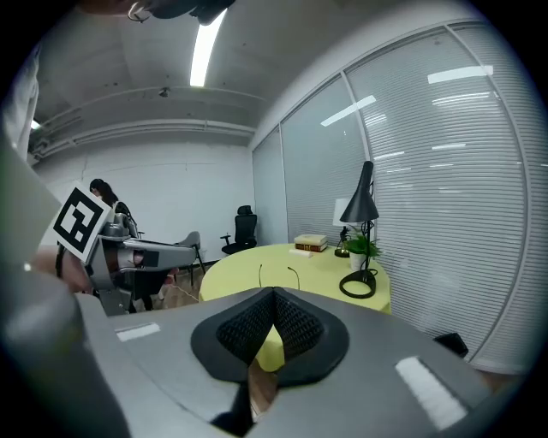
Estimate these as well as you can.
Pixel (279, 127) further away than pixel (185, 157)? no
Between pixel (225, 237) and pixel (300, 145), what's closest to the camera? pixel (300, 145)
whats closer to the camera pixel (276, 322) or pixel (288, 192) pixel (276, 322)
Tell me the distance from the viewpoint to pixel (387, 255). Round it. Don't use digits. seventy-six centimetres
